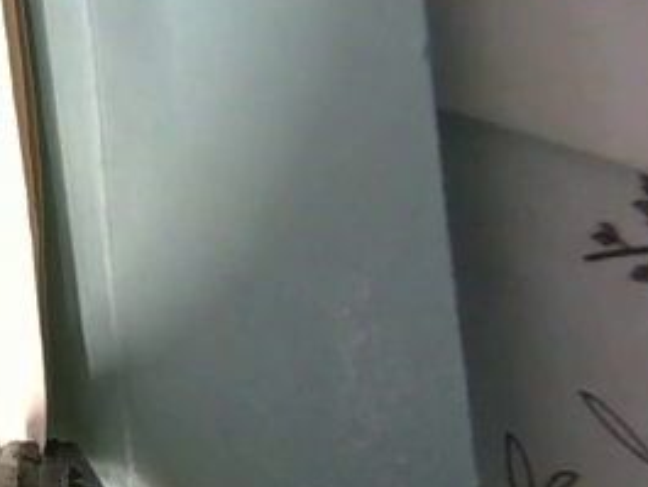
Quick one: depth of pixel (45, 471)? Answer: 12.4 cm
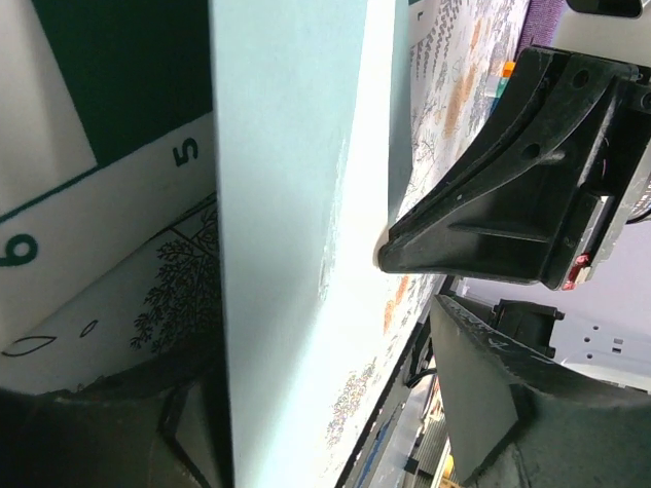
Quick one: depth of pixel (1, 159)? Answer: 6.5 cm
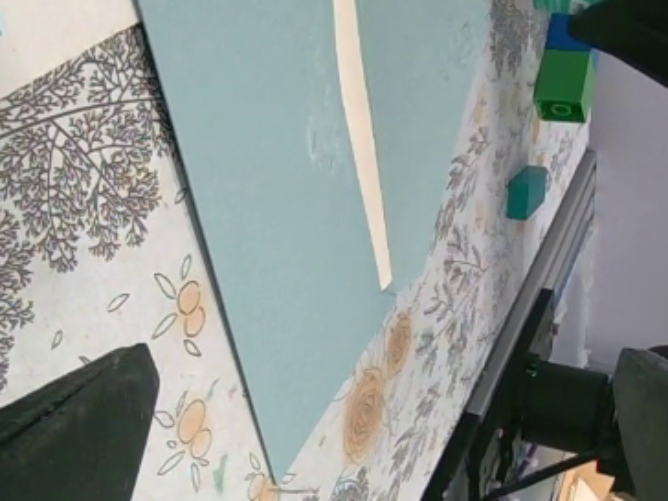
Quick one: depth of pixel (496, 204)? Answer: 48.2 cm
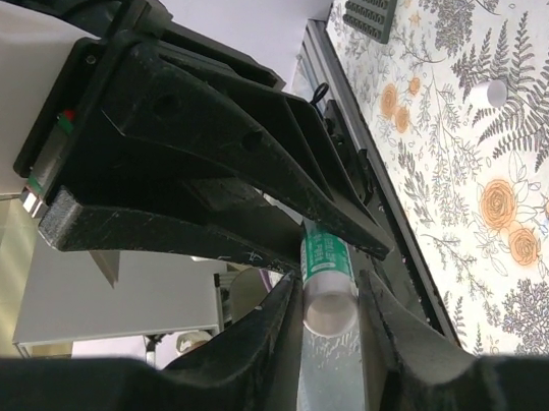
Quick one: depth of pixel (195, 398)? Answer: 4.4 cm
